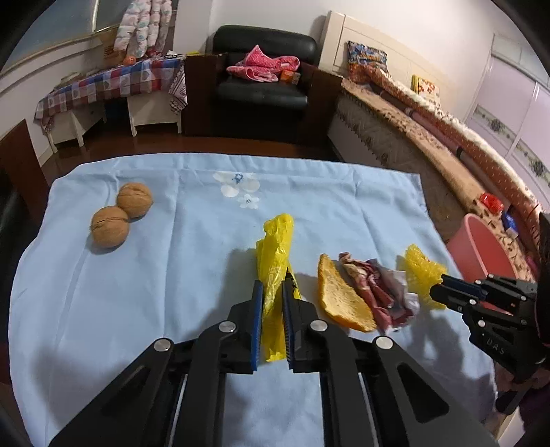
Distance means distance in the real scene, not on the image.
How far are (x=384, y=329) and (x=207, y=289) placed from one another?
0.485 ft

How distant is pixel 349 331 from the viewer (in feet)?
0.483

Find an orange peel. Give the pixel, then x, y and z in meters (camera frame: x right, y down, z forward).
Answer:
[340, 296], at (0.053, 0.049, 0.156)

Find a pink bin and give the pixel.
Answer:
(481, 250)

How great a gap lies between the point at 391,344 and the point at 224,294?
118mm

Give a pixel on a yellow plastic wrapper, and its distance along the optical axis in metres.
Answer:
(275, 247), 0.131 metres

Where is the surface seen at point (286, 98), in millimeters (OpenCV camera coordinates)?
(74, -781, 1047)

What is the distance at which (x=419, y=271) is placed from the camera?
17.8cm

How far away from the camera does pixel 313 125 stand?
1196mm

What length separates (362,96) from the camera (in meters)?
0.898

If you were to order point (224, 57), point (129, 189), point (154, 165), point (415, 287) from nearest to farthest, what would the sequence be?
point (129, 189)
point (415, 287)
point (154, 165)
point (224, 57)

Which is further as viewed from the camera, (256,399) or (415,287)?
(415,287)

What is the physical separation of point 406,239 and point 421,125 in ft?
3.152

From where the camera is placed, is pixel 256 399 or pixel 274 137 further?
pixel 274 137

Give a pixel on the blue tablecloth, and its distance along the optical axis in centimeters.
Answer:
[193,275], 15.2 centimeters

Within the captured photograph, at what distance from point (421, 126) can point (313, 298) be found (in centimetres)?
106.8

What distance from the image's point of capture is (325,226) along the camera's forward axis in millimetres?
212

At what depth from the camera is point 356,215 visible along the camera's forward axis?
233mm

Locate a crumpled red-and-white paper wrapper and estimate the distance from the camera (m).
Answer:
[375,289], 0.158 m

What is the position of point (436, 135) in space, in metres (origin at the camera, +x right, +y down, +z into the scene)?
(0.760, -0.456, 0.688)

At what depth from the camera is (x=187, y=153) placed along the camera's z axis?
219 millimetres

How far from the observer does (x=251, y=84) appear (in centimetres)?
102.3
